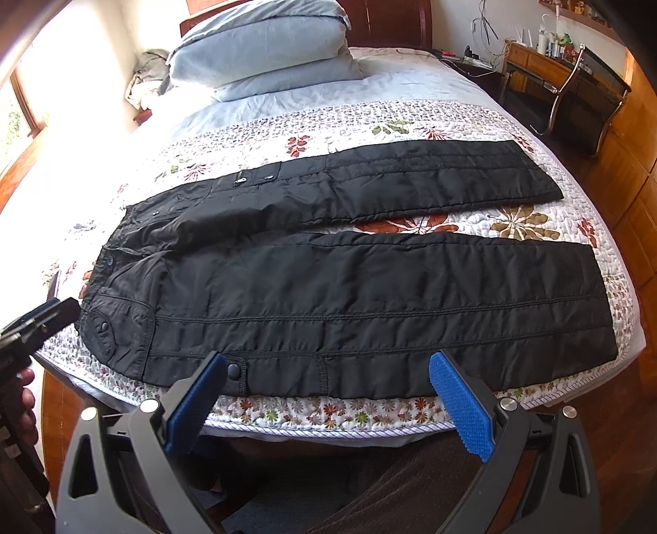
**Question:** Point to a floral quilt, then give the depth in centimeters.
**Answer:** (x=411, y=123), 50.5 centimetres

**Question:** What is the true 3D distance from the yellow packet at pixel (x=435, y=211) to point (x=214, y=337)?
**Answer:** I can't tell, because I don't see any yellow packet.

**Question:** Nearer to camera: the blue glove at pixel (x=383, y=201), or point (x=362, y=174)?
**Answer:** No blue glove in view, so I can't say.

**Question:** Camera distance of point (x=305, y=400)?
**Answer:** Depth: 24.7 centimetres.

